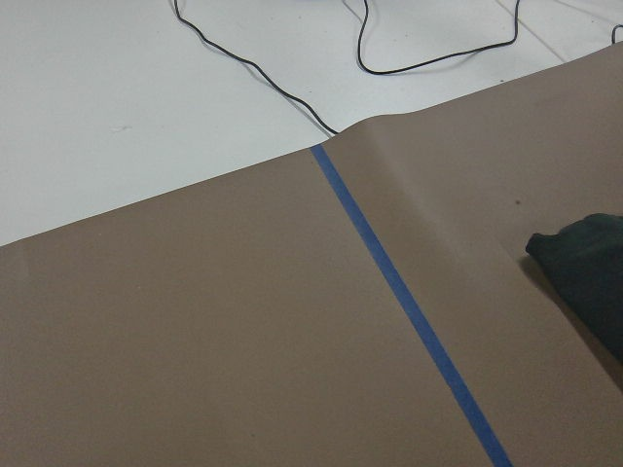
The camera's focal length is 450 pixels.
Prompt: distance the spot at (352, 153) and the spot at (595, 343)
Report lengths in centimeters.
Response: 22.1 centimetres.

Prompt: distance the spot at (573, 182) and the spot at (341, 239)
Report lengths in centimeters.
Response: 19.7 centimetres.

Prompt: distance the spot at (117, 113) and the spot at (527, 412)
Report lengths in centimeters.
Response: 52.0 centimetres.

